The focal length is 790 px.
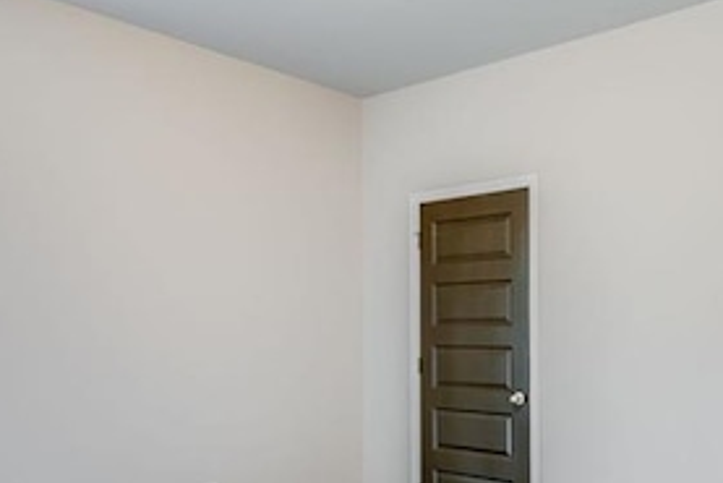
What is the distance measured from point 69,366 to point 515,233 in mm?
2331

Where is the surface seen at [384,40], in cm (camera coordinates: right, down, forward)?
(13, -100, 415)

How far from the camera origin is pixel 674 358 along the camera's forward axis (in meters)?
3.58

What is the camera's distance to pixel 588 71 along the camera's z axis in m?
4.05

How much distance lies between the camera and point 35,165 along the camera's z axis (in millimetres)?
3664

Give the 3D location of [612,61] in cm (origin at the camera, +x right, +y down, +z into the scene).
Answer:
(125, -87, 397)

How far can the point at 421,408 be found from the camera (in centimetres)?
464

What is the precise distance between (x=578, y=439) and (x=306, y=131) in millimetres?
2384

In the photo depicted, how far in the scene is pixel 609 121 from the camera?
3.96m

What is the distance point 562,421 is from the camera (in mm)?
3972

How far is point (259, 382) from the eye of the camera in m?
4.45

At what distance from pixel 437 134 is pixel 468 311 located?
1.08m

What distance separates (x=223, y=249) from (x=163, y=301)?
1.53 ft

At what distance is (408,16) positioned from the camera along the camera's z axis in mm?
3852

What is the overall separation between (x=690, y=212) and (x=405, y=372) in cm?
194

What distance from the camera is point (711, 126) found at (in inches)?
141

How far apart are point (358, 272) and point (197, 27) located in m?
1.80

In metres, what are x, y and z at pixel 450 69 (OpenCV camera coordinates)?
(0.52, -0.95, 4.59)
